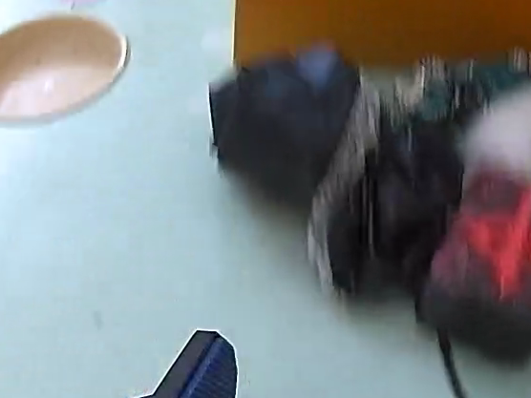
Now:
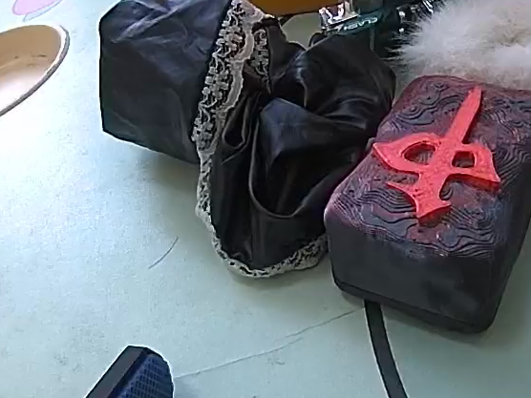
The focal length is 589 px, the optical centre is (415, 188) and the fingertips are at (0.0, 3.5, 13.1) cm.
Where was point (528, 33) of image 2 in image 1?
out of view
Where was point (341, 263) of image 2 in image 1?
[437, 310]
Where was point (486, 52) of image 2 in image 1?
out of view
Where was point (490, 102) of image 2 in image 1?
out of view
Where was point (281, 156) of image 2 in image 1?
[393, 222]
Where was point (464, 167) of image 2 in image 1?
[529, 252]
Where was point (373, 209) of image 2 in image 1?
[471, 276]
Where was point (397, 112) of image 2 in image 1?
[473, 195]
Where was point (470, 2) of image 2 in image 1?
[521, 108]
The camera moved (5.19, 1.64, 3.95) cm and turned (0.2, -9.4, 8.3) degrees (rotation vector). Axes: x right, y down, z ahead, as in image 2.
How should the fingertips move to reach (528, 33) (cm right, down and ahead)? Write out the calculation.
Match in image 1: out of view, so can't triangulate
Depth by eye ≈ 16.0 cm
Right of the camera ≈ 3.2 cm
Down from the camera ≈ -4.4 cm
Offset = (right, down, depth) - fingertips = (3.2, -4.4, 16.0) - (0.0, 3.5, 13.1) = (3.2, -7.9, 2.9) cm
Between the fingers? no
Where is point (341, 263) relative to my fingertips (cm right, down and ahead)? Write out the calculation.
Match in image 1: (437, 310)
Lens distortion: small
Corrected for the turn = (437, 310) rotated by (-0.2, 9.4, -8.3) degrees = (553, 303)
Shift in x = 553 - 341 = 212 px
Pixels from centre = 553 - 415 = 138 px
Depth = (focal length · move right - pixels from centre · move ahead) / shift = (589 · 5.19 - 138 · 3.95) / 212 = (3056.91 - 545.1) / 212 = 2511.81 / 212 = 11.8 cm
Right of the camera = (x - centre x) · depth / focal length = (341 - 415) · 11.8 / 589 = -1.5 cm
Down from the camera = (y - centre y) · depth / focal length = (263 - 188) · 11.8 / 589 = 1.5 cm
Offset = (right, down, depth) - fingertips = (-1.5, 1.5, 11.8) - (0.0, 3.5, 13.1) = (-1.5, -2.0, -1.3) cm
Between the fingers? no
